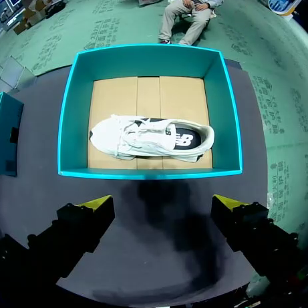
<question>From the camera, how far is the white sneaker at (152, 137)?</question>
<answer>Maybe 284 mm.</answer>
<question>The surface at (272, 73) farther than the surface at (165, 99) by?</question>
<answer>About 888 mm.</answer>
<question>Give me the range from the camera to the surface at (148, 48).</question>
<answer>Somewhere near 268 mm.</answer>
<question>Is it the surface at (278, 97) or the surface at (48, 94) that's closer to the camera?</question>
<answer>The surface at (48, 94) is closest.</answer>
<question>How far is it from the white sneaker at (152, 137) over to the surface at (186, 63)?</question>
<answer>Just about 236 mm.</answer>
